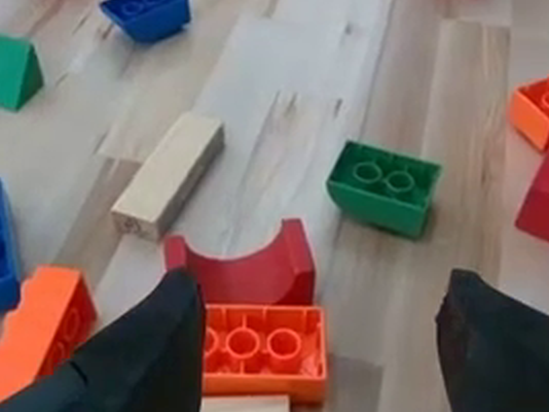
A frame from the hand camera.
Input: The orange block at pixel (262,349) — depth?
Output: approximately 26.5cm
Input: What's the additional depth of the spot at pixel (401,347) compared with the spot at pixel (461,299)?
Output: approximately 18.6cm
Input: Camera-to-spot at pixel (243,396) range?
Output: approximately 25.2cm
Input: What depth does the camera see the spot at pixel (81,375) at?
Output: approximately 7.0cm
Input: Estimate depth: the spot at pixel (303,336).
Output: approximately 26.9cm
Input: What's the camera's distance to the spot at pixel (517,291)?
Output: approximately 29.9cm
